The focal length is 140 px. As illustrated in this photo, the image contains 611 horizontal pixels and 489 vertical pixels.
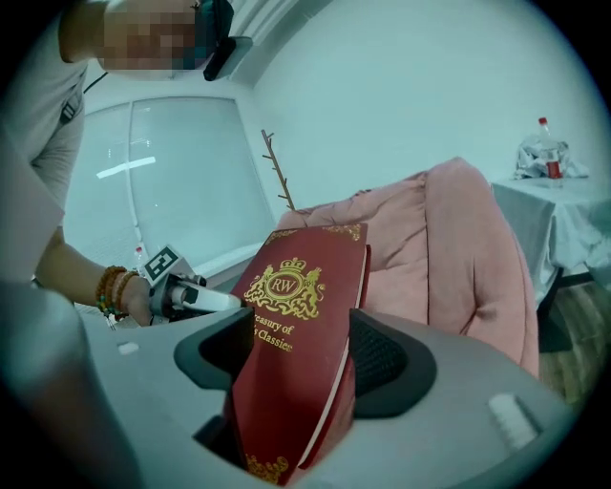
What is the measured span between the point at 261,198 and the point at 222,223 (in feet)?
1.436

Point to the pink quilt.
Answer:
(449, 249)

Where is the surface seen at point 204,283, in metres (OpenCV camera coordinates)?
(-0.180, 0.075, 0.227)

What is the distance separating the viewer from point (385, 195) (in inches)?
13.01

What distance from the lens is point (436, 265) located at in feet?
0.751

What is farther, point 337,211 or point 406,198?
point 337,211

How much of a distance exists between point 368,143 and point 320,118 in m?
0.452

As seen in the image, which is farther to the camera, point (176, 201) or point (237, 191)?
point (237, 191)

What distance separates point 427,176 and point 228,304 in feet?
1.546

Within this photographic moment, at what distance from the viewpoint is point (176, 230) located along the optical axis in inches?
32.77

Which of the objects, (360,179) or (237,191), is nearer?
(360,179)

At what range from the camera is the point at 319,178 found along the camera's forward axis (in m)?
1.145

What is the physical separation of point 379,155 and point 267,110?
1.297 metres

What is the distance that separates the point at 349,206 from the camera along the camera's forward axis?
0.398 meters

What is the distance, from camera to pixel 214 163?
102.2 cm

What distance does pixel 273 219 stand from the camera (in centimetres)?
138.7

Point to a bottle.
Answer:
(546,158)

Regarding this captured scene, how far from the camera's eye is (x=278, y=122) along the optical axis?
119.5cm

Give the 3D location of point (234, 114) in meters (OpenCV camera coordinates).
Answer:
(-0.722, -1.323, 1.117)
